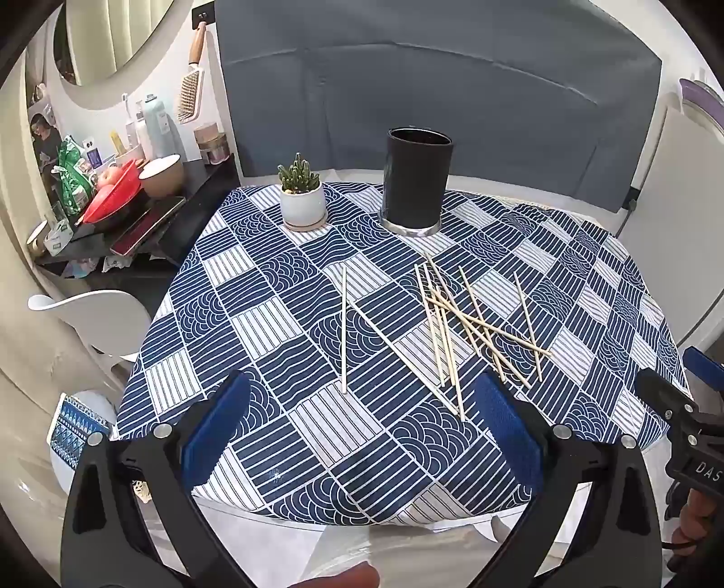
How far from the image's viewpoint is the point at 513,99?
44.0cm

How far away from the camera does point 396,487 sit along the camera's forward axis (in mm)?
218

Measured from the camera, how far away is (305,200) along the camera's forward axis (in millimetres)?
419

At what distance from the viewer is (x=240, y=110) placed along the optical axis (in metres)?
0.489

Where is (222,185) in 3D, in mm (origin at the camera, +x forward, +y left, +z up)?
(549, 317, 251)

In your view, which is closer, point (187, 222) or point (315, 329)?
point (315, 329)

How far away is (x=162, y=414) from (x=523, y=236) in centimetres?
64.8

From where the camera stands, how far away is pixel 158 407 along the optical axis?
0.252m

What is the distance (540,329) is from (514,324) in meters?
0.045

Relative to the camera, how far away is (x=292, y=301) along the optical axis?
365mm

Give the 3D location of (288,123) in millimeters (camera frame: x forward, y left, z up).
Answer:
(524, 161, 384)

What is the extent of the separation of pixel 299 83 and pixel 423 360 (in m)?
0.576

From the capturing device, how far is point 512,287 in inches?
15.23

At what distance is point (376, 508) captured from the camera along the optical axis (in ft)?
0.668

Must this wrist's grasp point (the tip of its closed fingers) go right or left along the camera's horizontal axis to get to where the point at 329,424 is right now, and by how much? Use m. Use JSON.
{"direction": "left", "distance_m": 0.031}

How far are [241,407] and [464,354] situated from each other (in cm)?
27.7

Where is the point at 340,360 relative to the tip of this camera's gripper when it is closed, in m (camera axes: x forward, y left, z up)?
(0.178, 0.023, -0.039)

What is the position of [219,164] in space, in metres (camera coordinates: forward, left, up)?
(0.532, 0.325, 0.299)

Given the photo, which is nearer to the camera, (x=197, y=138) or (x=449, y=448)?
(x=449, y=448)

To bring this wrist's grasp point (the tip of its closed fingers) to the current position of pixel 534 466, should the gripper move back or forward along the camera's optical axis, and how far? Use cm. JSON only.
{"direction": "back", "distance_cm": 7.2}

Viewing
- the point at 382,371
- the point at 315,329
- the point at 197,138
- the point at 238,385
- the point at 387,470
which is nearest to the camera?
the point at 238,385

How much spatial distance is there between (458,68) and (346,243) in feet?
1.464

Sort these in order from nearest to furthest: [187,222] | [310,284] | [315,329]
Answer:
[315,329] < [310,284] < [187,222]

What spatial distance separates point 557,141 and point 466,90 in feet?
0.921

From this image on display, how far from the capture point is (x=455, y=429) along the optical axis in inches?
10.03

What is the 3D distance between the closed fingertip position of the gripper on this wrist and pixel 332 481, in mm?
170
